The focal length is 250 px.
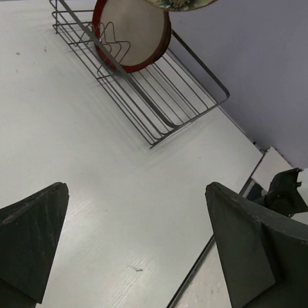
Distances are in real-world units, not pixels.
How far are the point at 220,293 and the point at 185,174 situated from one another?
238 millimetres

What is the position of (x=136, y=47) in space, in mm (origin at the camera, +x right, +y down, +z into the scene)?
(-40, -242, 574)

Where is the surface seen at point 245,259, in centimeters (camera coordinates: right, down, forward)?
(3.4, 4.0, 9.4)

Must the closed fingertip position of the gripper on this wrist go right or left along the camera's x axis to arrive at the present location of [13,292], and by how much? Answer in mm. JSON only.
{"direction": "left", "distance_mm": 40}

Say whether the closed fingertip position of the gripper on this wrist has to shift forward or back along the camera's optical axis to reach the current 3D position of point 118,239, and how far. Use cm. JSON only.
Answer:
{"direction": "forward", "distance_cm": 26.1}

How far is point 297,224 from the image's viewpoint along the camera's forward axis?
0.084 meters

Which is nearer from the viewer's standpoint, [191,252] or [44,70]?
[191,252]

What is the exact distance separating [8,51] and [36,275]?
528 millimetres

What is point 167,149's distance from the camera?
1.876 feet

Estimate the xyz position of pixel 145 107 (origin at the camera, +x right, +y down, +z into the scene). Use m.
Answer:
(-0.021, -0.112, 0.605)

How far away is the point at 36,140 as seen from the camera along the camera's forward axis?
0.429 m

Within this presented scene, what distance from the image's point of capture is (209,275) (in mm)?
455

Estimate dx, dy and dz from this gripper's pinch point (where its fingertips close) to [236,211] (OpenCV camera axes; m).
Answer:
(0.043, 0.005, -0.047)

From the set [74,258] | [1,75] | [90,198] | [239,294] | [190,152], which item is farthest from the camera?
[190,152]

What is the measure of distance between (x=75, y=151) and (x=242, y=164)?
44.4cm

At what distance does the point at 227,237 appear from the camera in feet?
0.369

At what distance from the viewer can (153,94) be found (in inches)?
25.53

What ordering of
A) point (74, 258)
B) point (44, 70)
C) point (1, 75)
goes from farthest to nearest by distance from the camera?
1. point (44, 70)
2. point (1, 75)
3. point (74, 258)

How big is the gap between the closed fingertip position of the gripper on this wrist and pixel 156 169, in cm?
37.6

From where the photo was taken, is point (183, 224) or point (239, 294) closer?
point (239, 294)

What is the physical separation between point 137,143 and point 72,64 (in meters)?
0.237

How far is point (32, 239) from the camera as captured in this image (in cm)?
10.2

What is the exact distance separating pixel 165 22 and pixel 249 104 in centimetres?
38.2

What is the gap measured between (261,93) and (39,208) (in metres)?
0.755

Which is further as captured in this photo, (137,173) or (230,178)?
(230,178)

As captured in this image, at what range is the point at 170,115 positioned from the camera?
0.636 metres

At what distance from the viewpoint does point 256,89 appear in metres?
0.741
